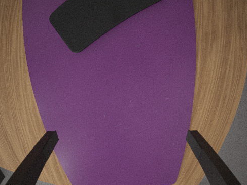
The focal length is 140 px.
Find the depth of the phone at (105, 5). Approx. 13.9 centimetres
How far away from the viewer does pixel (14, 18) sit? Approx. 14.5 centimetres
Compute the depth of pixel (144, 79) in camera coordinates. Approx. 17.6 centimetres
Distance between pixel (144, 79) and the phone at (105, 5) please Approx. 10.6 centimetres
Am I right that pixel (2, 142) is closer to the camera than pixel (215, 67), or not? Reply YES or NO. NO
